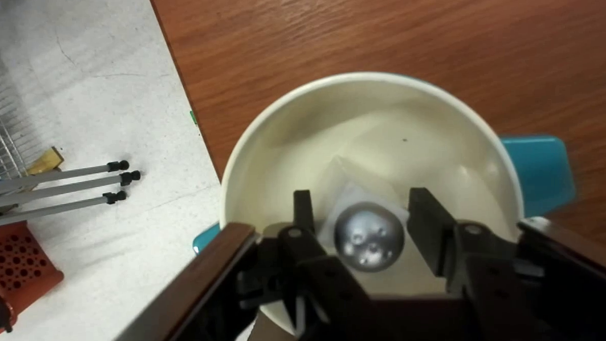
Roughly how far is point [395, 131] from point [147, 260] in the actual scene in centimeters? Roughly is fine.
Roughly 106 cm.
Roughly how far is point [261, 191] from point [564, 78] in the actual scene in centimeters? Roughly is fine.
Roughly 16 cm.
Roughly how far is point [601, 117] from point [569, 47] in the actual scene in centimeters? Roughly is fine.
Roughly 4 cm.
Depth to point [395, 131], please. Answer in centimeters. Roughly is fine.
Looks like 20 cm.
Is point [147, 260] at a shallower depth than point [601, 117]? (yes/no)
no
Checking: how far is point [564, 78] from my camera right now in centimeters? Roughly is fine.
18 cm or so.
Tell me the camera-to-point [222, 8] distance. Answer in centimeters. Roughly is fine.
I'd say 21 cm.
